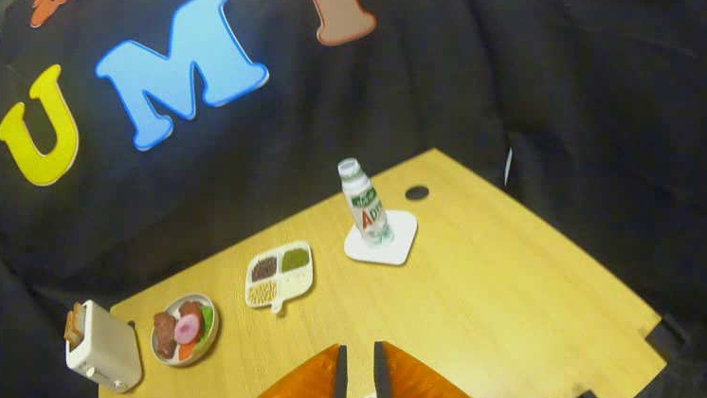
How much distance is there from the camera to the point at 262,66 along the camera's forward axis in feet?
2.039

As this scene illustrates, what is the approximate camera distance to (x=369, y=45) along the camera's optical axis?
0.677m

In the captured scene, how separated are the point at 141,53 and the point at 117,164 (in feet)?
1.018

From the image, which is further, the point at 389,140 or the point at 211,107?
the point at 389,140

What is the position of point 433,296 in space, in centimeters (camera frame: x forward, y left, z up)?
(48.3, -13.4, -18.4)

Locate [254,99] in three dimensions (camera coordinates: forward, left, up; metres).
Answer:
(0.652, 0.224, 0.265)

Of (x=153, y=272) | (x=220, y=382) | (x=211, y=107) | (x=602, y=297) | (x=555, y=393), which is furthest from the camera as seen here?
(x=153, y=272)

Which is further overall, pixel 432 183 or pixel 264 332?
pixel 432 183

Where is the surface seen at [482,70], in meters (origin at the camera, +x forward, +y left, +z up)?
(0.703, -0.333, 0.395)

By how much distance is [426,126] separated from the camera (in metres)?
0.845

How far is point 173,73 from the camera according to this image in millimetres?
557

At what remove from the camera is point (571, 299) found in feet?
1.236

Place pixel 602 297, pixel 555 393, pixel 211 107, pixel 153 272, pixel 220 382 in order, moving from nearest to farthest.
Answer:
pixel 555 393 < pixel 602 297 < pixel 220 382 < pixel 211 107 < pixel 153 272

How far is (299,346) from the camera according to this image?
1.549 feet

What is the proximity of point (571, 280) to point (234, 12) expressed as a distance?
2.937ft

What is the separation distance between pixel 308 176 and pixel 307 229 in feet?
0.515

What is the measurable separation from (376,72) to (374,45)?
83 mm

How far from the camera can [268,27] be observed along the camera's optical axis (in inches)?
22.77

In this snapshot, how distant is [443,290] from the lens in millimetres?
487

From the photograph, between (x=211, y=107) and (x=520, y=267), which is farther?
(x=211, y=107)

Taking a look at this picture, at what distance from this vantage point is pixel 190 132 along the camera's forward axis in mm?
636

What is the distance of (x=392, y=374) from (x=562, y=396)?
360 millimetres

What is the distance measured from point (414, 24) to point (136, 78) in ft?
2.209
